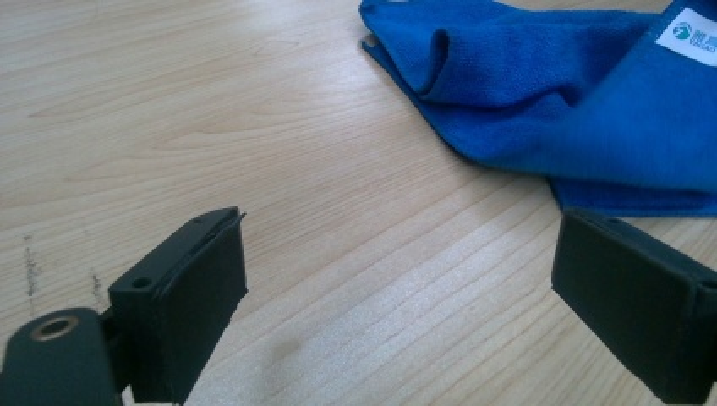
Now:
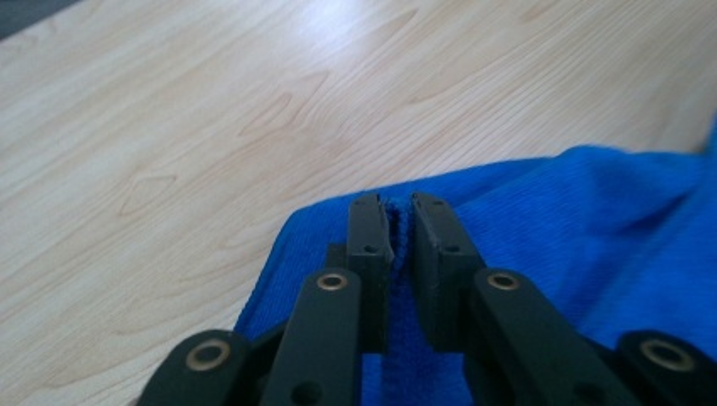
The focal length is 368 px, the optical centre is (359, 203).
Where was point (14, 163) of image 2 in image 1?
[171, 16]
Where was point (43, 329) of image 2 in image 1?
[196, 103]
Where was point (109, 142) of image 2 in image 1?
[245, 17]
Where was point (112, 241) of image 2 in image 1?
[249, 67]
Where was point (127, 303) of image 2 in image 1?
[261, 100]
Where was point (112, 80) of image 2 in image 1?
out of view
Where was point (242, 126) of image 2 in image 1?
[348, 26]
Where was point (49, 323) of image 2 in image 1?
[201, 101]
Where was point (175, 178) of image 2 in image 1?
[297, 43]
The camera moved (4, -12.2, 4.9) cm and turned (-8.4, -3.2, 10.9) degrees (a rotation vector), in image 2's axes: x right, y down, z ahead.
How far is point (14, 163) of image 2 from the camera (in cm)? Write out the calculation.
Same point in image 1: (171, 16)
Lens distortion: small
Without the rotation = (171, 16) rotated by (8.4, 3.2, -10.9) degrees = (144, -10)
Shift in y = -10 − 163 = -173 px
Pixels from centre = -10 − 203 = -213 px
Depth = (focal length × move down − pixels from centre × move ahead) / shift = (368 × (-12.2) − (-213) × 4.9) / (-173) = (-4489.6 − (-1043.7)) / (-173) = -3445.9 / (-173) = 19.9 cm
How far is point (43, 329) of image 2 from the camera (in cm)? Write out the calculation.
Same point in image 1: (196, 103)
Lens distortion: small
Without the rotation = (196, 103) rotated by (8.4, 3.2, -10.9) degrees = (192, 78)
Shift in y = 78 − 329 = -251 px
Pixels from centre = 78 − 203 = -125 px
Depth = (focal length × move down − pixels from centre × move ahead) / shift = (368 × (-12.2) − (-125) × 4.9) / (-251) = (-4489.6 − (-612.5)) / (-251) = -3877.1 / (-251) = 15.4 cm
